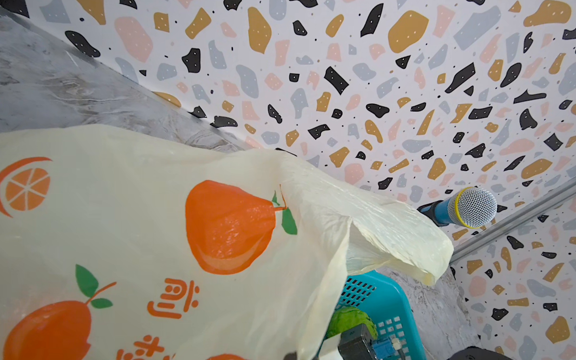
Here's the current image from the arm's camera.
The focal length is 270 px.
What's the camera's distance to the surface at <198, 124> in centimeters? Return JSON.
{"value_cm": 55.0}
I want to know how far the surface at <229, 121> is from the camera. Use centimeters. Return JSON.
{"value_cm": 59.0}
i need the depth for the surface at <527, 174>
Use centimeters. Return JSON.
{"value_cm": 66.7}
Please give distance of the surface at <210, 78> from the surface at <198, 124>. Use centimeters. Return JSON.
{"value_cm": 8.1}
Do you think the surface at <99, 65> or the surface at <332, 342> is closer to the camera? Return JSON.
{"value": "surface at <332, 342>"}
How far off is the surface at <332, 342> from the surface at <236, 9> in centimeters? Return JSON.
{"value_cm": 47.1}
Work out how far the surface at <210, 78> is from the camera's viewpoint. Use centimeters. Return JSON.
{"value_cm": 53.8}
